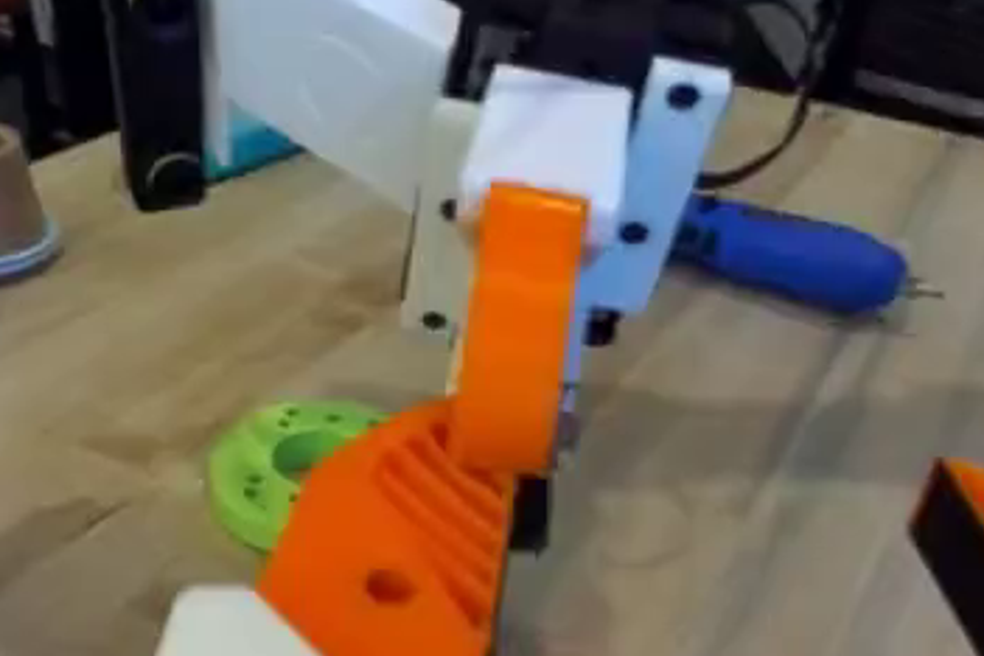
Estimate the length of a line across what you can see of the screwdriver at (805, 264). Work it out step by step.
True span ≈ 4.3 cm
Edge pixels: (796, 298), (817, 223)
Apparent span = √((817 − 796)² + (298 − 223)²) = 78 px
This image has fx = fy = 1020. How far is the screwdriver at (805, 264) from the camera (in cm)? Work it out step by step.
Distance = focal length × true span / apparent span = 1020 × 4.3 / 78 = 56.2 cm
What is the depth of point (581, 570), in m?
0.411
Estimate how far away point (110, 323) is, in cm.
54.4
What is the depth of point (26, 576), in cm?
39.5
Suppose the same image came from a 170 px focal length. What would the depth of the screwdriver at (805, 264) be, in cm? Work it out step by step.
Distance = focal length × true span / apparent span = 170 × 4.3 / 78 = 9.4 cm
